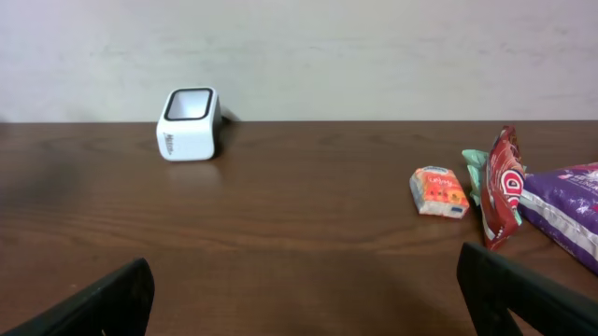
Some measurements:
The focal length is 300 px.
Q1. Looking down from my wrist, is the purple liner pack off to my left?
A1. No.

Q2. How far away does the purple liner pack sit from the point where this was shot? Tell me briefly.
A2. About 12 inches from the camera.

